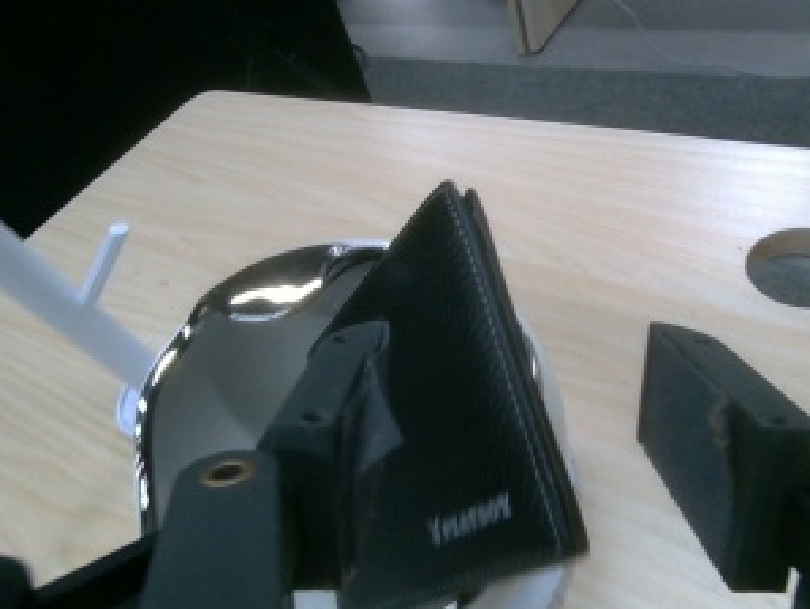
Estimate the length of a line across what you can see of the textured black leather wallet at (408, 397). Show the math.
Actual size ≈ 8.6 cm
Opposite edges: (369, 275), (469, 589)
Size in the image = √((469 - 369)² + (589 - 275)²) = 330 px
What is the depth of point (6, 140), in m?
0.788
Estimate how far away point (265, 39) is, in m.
1.217
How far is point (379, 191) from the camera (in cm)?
38.7
